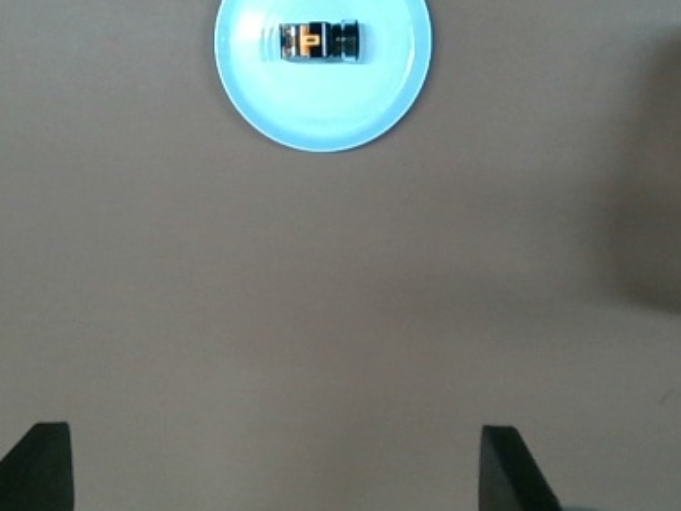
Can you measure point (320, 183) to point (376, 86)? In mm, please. That's roughly 99 mm.
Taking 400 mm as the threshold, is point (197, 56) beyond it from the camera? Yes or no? yes
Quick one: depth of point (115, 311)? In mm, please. I'd say 654 mm.
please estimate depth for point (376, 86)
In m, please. Roughly 0.597 m.
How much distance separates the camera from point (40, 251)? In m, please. Looks like 0.640 m.
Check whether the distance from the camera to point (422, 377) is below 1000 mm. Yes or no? yes
